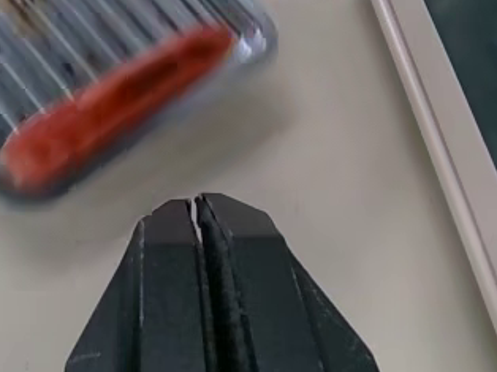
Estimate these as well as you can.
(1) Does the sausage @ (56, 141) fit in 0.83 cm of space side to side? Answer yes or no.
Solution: no
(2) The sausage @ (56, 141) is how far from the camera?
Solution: Estimated at 0.205 m.
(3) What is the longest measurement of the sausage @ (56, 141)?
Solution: Around 0.100 m, longest side.
